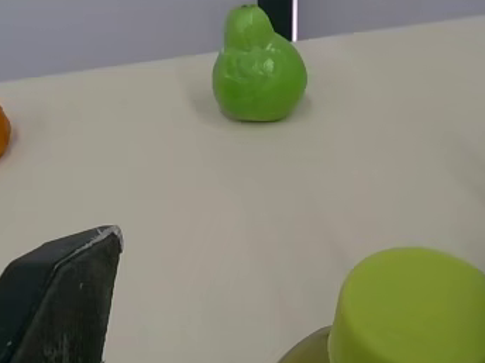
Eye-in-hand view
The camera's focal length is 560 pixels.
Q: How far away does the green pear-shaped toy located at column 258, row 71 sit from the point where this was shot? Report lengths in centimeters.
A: Estimated at 41.1 centimeters.
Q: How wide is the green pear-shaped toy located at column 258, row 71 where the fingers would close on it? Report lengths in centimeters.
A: I'd put it at 6.8 centimeters.
